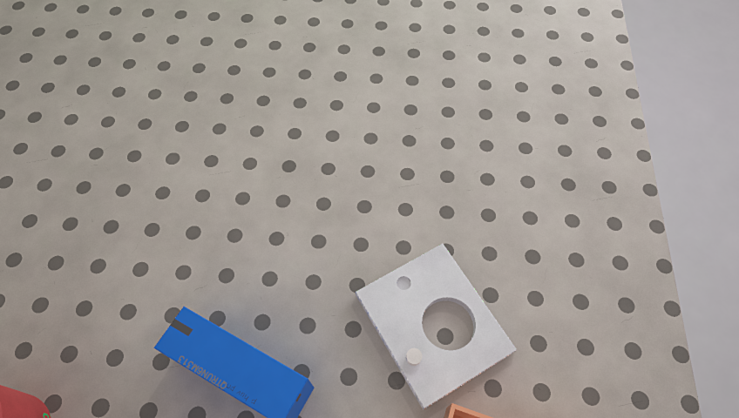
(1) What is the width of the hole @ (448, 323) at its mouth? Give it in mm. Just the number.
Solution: 44
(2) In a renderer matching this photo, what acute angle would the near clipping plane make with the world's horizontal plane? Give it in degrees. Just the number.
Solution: 27
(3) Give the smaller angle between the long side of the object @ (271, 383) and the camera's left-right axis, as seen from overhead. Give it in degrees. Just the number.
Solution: 29
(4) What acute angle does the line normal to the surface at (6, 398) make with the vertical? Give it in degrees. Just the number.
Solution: 88
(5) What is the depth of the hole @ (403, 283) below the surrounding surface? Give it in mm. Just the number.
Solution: 3
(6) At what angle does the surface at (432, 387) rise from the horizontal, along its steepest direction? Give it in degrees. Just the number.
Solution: 0
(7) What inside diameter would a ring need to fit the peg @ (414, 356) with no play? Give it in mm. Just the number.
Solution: 12
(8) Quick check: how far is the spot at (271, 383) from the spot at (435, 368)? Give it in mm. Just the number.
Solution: 128
